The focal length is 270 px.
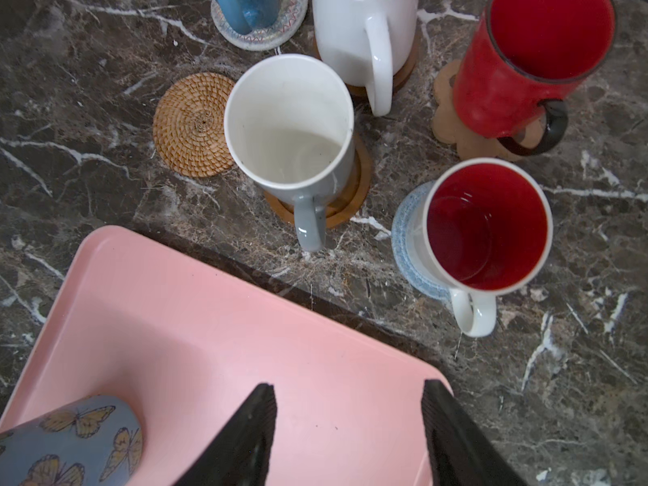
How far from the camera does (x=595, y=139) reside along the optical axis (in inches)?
9.60

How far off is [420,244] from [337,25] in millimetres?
174

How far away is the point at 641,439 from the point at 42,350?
557 mm

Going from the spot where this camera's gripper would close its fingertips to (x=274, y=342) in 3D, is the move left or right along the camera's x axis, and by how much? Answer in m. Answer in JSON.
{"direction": "left", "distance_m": 0.053}

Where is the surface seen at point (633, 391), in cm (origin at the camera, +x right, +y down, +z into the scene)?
(27.8, 12.5, 21.8)

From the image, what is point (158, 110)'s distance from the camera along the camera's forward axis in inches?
12.02

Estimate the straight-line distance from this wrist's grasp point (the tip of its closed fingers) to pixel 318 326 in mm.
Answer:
167

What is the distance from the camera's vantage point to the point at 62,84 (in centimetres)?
33.0

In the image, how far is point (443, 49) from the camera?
275 mm

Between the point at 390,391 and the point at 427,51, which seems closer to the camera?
the point at 390,391

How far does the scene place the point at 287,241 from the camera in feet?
0.907

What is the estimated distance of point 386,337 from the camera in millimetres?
254

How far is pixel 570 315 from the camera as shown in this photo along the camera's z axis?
23.2 centimetres

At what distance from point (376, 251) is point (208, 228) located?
6.76 inches

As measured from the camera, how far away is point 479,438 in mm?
64

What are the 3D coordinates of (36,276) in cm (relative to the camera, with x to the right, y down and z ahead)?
(-29.2, 3.2, 31.0)

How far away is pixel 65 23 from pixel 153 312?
12.89 inches

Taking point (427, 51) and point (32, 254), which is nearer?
point (427, 51)

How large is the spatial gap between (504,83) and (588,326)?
0.716 ft

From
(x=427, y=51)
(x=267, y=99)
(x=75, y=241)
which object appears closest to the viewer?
(x=267, y=99)

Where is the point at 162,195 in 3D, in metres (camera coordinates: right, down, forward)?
(-0.166, -0.047, 0.300)

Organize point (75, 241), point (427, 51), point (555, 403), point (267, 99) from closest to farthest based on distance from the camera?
point (267, 99) → point (555, 403) → point (427, 51) → point (75, 241)

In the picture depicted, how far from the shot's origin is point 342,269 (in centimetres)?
26.6

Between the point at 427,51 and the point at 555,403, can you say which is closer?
the point at 555,403

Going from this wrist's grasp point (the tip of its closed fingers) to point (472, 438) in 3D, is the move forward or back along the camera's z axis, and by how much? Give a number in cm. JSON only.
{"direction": "back", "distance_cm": 3.1}

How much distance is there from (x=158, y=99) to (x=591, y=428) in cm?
52.1

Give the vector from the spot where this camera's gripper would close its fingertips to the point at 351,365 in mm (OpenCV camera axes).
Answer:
(18, 56, 158)
